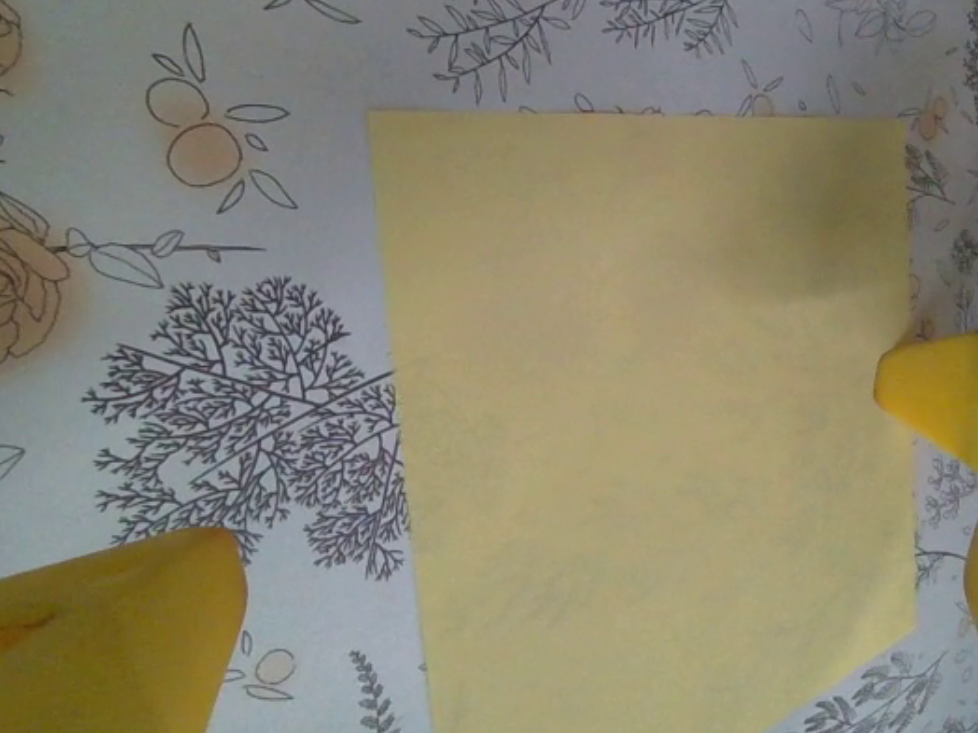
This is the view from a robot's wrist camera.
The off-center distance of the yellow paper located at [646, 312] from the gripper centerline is 1.3cm to the right.
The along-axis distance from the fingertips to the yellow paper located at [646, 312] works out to 10.5cm.
